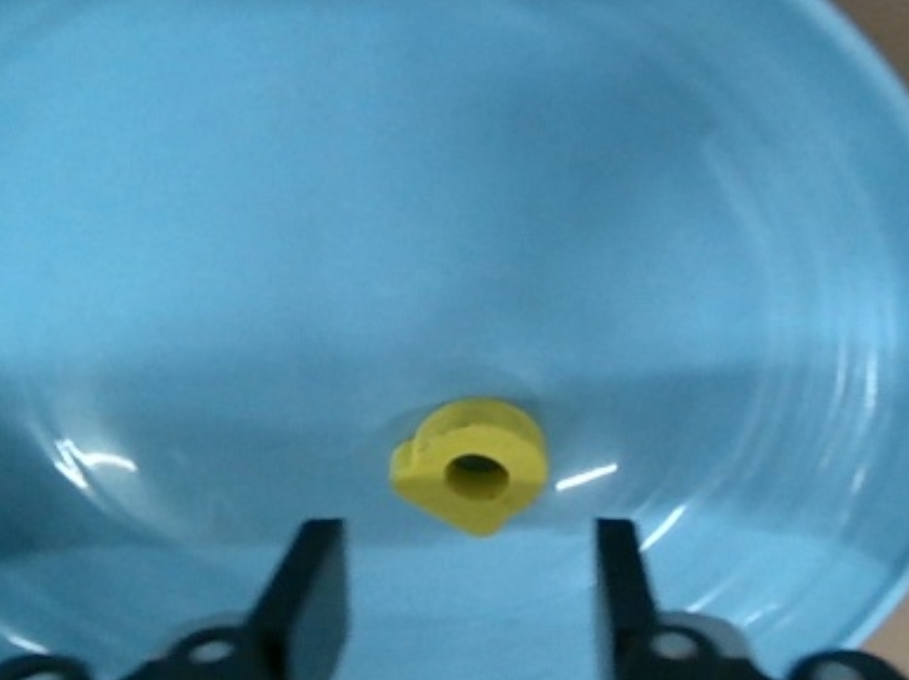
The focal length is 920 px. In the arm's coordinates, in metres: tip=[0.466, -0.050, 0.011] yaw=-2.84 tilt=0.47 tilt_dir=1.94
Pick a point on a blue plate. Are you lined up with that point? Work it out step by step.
Blue plate: pixel (46, 72)
Where the gripper would land: (467, 515)
Error right in the image: about -0.056 m
Error up in the image: about 0.091 m
Image right, in the arm's axes = (cos(yaw), sin(yaw)) = (cos(-2.84), sin(-2.84)) = (-0.955, -0.297)
Image up, in the arm's axes = (-sin(yaw), cos(yaw)) = (0.297, -0.955)
Move = error right * image right + error up * image up = -0.056 * (-0.955, -0.297) + 0.091 * (0.297, -0.955) = (0.081, -0.070) m
Target = tip + move = (0.466, -0.050) + (0.081, -0.070) = (0.547, -0.120) m
Distance to move = sqrt(0.081^2 + (-0.070)^2) = 0.107 m
Lined up (within 0.02 m)? 0.107 >= 0.02, so no
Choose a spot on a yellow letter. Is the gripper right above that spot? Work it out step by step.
Yellow letter: pixel (466, 466)
Where the gripper would land: (467, 515)
Error right in the image: about 0.000 m
Error up in the image: about 0.017 m
Image right, in the arm's axes = (cos(yaw), sin(yaw)) = (cos(-2.84), sin(-2.84)) = (-0.955, -0.297)
Image up, in the arm's axes = (-sin(yaw), cos(yaw)) = (0.297, -0.955)
Move = error right * image right + error up * image up = 0.000 * (-0.955, -0.297) + 0.017 * (0.297, -0.955) = (0.005, -0.016) m
Target = tip + move = (0.466, -0.050) + (0.005, -0.016) = (0.471, -0.066) m
Distance to move = sqrt(0.005^2 + (-0.016)^2) = 0.017 m
Lined up (within 0.02 m)? 0.017 < 0.02, so yes
